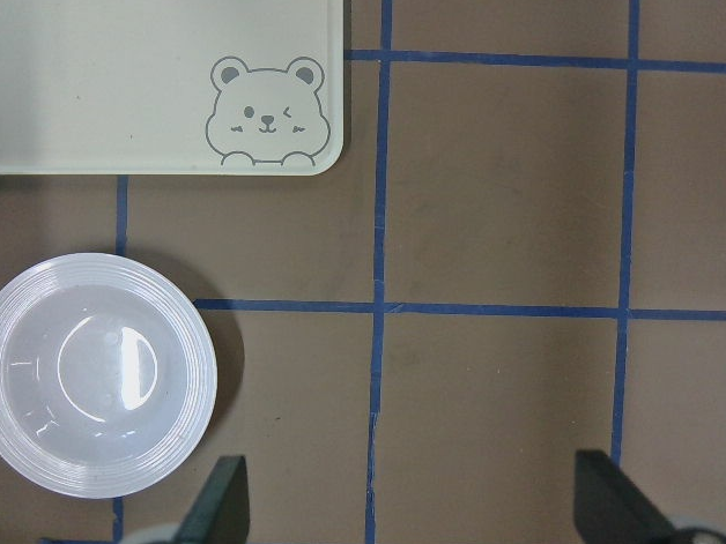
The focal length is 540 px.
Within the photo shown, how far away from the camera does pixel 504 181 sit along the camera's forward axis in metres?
0.514

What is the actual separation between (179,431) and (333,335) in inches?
6.51

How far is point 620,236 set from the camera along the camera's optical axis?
518 millimetres

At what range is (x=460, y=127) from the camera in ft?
1.676

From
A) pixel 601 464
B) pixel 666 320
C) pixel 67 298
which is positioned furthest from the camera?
pixel 666 320

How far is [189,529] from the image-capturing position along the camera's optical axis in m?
0.113

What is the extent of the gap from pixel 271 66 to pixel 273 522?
43.8 cm

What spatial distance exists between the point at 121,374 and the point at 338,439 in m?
0.215

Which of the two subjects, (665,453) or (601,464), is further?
(665,453)

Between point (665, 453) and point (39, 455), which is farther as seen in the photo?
point (665, 453)

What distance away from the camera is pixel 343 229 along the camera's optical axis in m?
0.514

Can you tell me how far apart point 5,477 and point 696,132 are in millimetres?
748

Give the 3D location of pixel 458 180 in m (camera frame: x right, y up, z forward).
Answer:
(0.091, 0.087, 0.513)

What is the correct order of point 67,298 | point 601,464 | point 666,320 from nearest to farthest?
point 601,464 < point 67,298 < point 666,320

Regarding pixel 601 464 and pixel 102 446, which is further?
pixel 102 446

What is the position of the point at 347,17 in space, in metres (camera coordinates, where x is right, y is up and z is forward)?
(-0.015, 0.238, 0.504)

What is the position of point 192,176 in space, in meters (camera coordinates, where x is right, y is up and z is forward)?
(-0.161, 0.091, 0.508)

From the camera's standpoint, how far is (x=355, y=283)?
1.695 feet

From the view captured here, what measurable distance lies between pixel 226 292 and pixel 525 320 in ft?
0.950

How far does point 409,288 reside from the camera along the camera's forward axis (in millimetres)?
518

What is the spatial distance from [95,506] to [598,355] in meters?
0.512

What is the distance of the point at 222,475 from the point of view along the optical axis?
0.442 feet

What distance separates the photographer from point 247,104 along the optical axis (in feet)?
1.656
